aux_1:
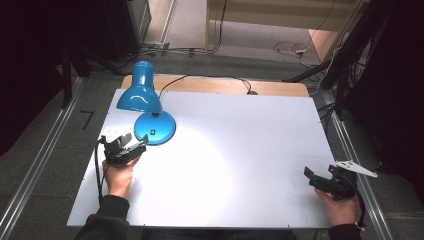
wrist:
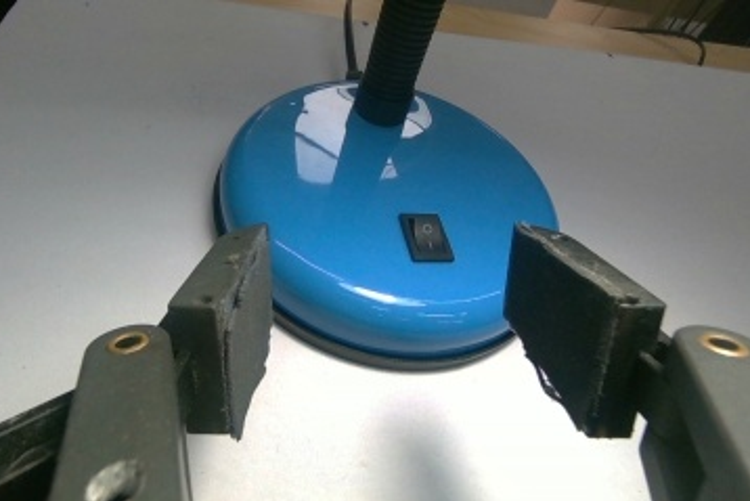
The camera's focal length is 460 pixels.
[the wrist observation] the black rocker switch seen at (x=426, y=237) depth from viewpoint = 158 millimeters.
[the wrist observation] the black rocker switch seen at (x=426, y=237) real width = 15 millimeters.
